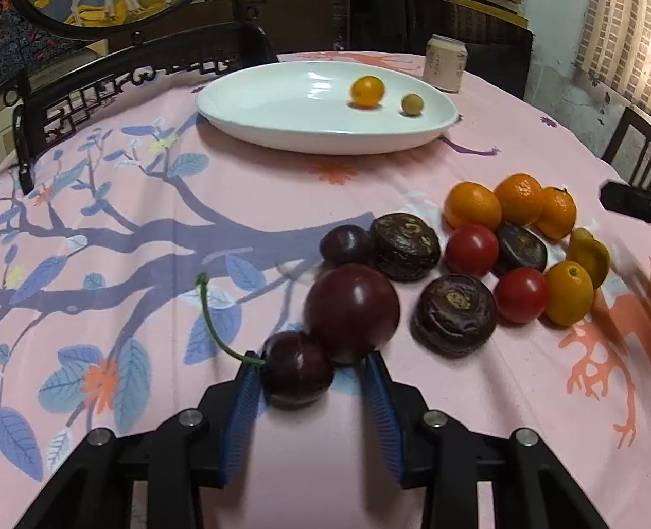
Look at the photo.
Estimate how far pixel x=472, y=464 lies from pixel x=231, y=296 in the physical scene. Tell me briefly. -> Straight-line distance, pixel x=231, y=296 to pixel x=472, y=464: 12.6 cm.
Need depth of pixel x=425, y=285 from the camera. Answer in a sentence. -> From the viewpoint of this photo, pixel x=425, y=285 is 16.1 cm away.
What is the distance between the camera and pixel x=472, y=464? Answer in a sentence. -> In this image, the depth of pixel x=472, y=464 is roughly 5.6 cm.
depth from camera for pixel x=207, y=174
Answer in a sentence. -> Along the camera's viewing axis, pixel x=207, y=174 is 21.5 cm out.
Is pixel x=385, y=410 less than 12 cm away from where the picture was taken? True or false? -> True
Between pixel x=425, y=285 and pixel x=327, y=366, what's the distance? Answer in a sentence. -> In the real scene, pixel x=425, y=285 and pixel x=327, y=366 are separated by 7.5 cm, point to point.
